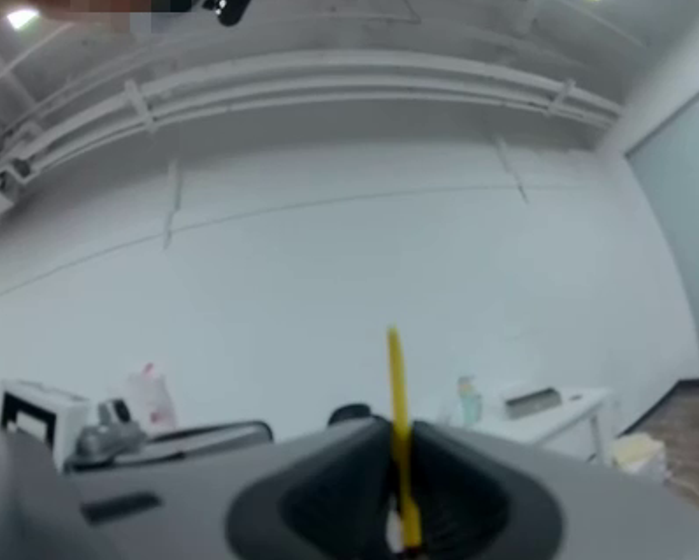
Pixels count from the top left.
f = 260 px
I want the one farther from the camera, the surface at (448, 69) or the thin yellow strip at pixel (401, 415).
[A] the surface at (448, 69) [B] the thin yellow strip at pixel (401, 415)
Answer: [A] the surface at (448, 69)
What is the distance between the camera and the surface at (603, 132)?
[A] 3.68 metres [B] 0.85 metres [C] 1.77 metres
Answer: [C] 1.77 metres
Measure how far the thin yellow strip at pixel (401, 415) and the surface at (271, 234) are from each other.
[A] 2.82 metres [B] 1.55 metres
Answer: [B] 1.55 metres
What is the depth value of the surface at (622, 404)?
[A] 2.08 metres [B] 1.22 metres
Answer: [B] 1.22 metres
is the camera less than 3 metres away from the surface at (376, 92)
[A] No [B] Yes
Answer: [B] Yes
